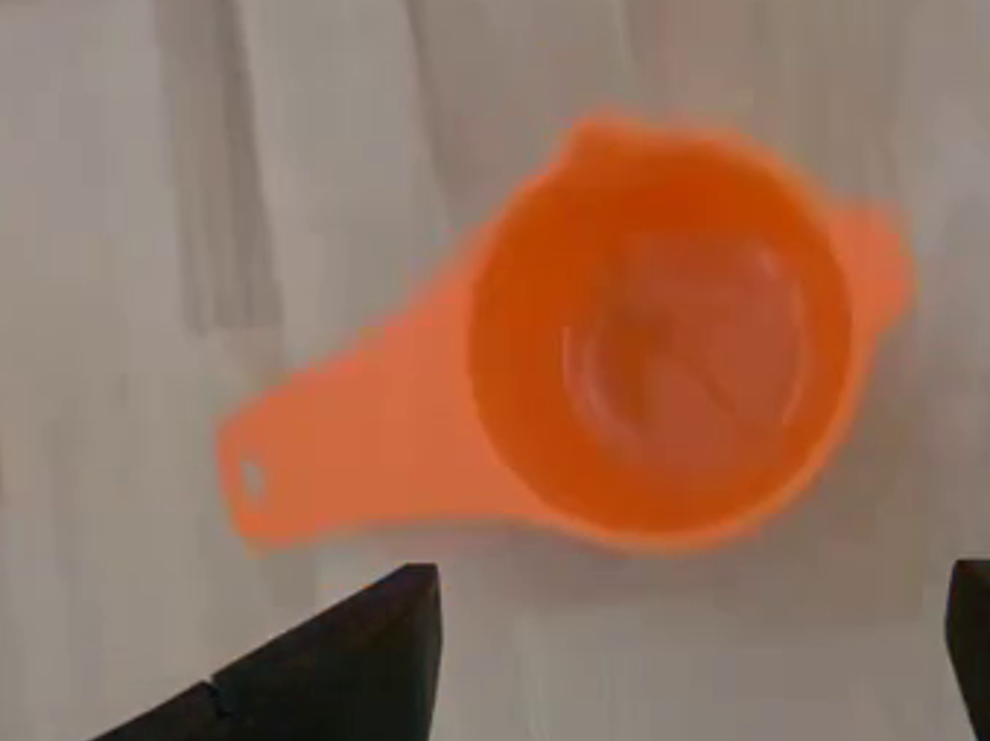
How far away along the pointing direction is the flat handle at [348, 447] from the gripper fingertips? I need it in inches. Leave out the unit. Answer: 2.9
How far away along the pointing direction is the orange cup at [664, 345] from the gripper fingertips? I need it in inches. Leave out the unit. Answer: 3.7
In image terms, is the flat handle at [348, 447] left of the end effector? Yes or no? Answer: Yes.
